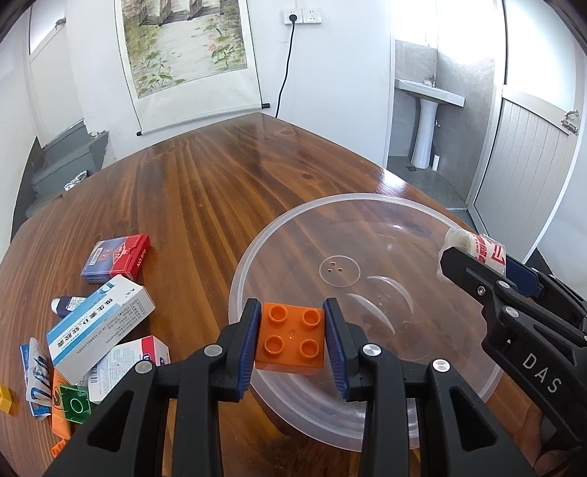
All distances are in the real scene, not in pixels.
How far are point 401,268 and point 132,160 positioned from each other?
2.176 ft

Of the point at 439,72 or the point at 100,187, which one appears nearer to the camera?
the point at 100,187

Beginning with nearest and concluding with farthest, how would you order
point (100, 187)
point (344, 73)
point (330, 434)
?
1. point (330, 434)
2. point (100, 187)
3. point (344, 73)

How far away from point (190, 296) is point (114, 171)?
1.739 feet

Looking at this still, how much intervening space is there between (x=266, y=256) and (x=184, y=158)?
1.220ft

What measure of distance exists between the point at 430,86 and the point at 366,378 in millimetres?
2299

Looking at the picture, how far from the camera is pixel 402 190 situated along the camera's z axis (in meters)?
0.299

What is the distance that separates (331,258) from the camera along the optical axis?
21.6 cm

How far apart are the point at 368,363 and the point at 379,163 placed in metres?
1.349

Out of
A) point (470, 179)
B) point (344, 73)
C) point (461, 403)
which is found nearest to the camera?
point (461, 403)

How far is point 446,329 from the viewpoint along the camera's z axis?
0.153 meters

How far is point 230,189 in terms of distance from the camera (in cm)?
32.3

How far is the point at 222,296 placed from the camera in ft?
0.640

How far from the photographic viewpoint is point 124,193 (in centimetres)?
36.5

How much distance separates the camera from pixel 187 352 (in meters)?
0.157

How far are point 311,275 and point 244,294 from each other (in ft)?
0.225

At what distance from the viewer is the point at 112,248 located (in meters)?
0.221

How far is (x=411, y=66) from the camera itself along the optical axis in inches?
56.58

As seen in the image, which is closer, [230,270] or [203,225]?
[230,270]

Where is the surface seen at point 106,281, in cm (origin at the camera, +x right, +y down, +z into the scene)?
(-21.2, 4.7, 20.3)

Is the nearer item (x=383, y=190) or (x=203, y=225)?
(x=203, y=225)

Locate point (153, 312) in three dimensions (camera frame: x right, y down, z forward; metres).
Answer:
(-0.129, 0.068, 0.183)

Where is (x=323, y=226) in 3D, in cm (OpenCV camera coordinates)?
(2.9, -1.2, 23.0)
